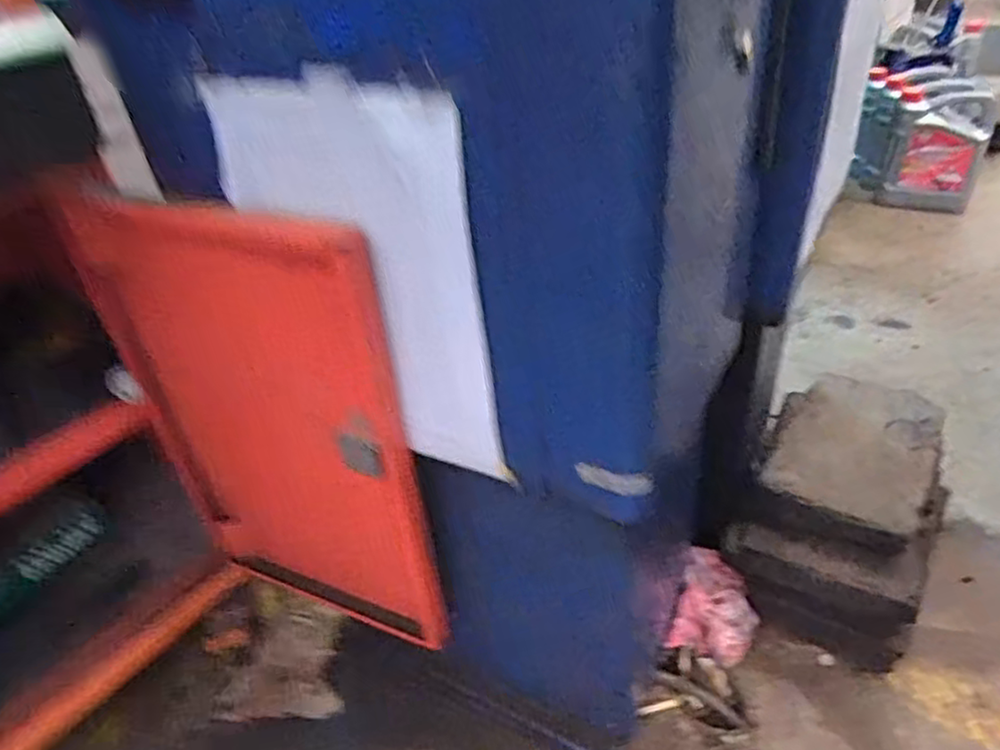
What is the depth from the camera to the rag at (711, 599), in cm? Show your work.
Edges: (718, 552), (695, 654)
Actual size across the view ≈ 13.6 cm
Apparent size = √((718 - 695)² + (654 - 552)²) = 105 px
Focal length ≈ 690 px
Distance = focal length · actual size / apparent size = 690 · 13.6 / 105 = 89.4 cm
